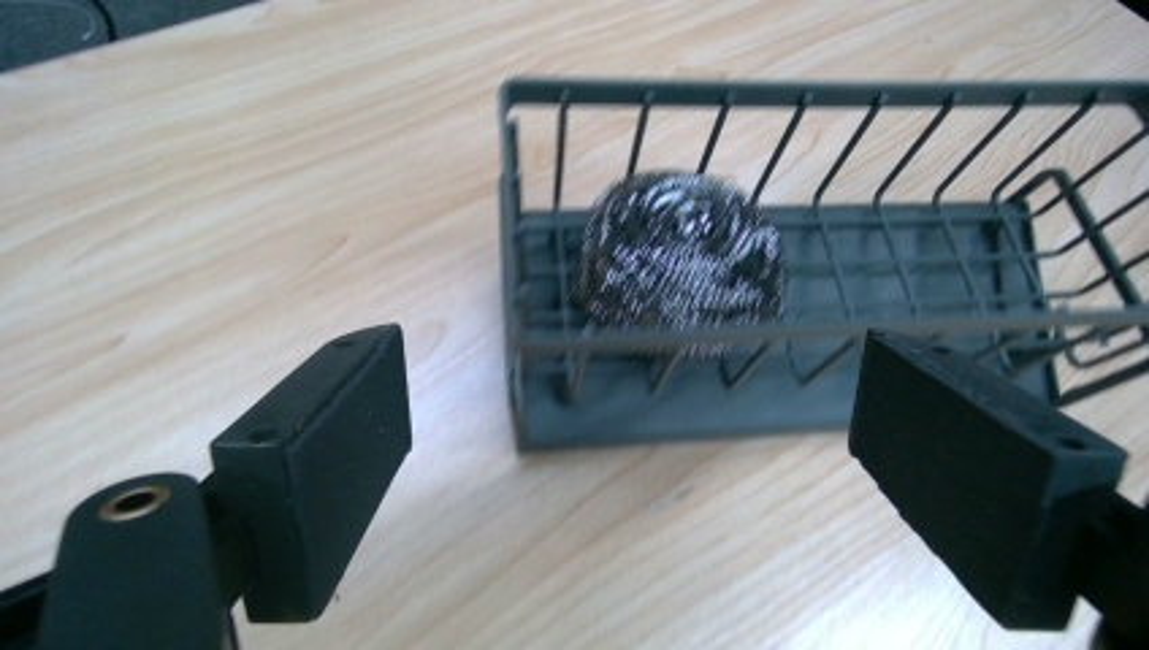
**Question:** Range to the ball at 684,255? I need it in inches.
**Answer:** Approximately 7.1 inches

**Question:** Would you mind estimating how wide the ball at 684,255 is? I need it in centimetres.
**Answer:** Approximately 6.2 centimetres

